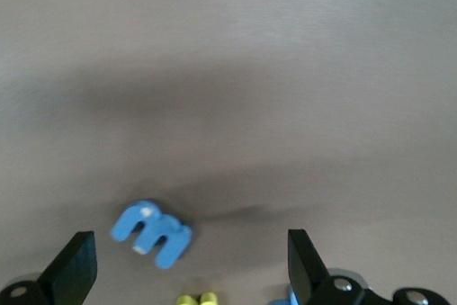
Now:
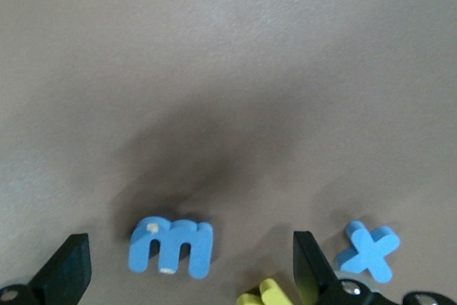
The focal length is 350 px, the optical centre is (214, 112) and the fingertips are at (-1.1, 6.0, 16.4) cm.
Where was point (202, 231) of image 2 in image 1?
[182, 233]
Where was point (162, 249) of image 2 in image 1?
[144, 231]
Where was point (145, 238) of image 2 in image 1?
[135, 217]
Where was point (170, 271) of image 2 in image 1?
[141, 251]
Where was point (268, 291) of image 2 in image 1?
[207, 303]
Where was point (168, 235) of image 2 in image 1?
[154, 223]
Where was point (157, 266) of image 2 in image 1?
[133, 243]
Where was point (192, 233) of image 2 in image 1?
[174, 230]
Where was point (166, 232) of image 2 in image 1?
[154, 220]
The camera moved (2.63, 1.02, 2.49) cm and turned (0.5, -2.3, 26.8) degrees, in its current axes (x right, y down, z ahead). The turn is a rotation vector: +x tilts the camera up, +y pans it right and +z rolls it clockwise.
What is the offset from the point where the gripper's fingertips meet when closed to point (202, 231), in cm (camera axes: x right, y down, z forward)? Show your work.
In image 1: (182, 233)
Lens distortion: small
Corrected for the turn = (182, 233) rotated by (-0.5, 2.3, -26.8) degrees = (254, 235)
Shift in x = 254 - 202 = 52 px
Pixels from centre = 254 - 214 = 40 px
Depth = (focal length × move right - pixels from centre × move ahead) / shift = (350 × 2.63 - 40 × 2.49) / 52 = (920.5 - 99.6) / 52 = 820.9 / 52 = 15.8 cm
Right of the camera = (x - centre x) × depth / focal length = (202 - 214) × 15.8 / 350 = -0.5 cm
Down from the camera = (y - centre y) × depth / focal length = (231 - 112) × 15.8 / 350 = 5.4 cm
Offset = (right, down, depth) - fingertips = (-0.5, 5.4, 15.8) - (-1.1, 6.0, 16.4) = (0.6, -0.6, -0.6) cm
Between the fingers? yes
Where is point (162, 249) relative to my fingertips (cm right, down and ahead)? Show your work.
In image 1: (144, 231)
Lens distortion: small
Corrected for the turn = (144, 231) rotated by (-0.5, 2.3, -26.8) degrees = (219, 249)
Shift in x = 219 - 162 = 57 px
Pixels from centre = 219 - 214 = 5 px
Depth = (focal length × move right - pixels from centre × move ahead) / shift = (350 × 2.63 - 5 × 2.49) / 57 = (920.5 - 12.45) / 57 = 908.05 / 57 = 15.9 cm
Right of the camera = (x - centre x) × depth / focal length = (162 - 214) × 15.9 / 350 = -2.4 cm
Down from the camera = (y - centre y) × depth / focal length = (249 - 112) × 15.9 / 350 = 6.2 cm
Offset = (right, down, depth) - fingertips = (-2.4, 6.2, 15.9) - (-1.1, 6.0, 16.4) = (-1.3, 0.2, -0.5) cm
Between the fingers? yes
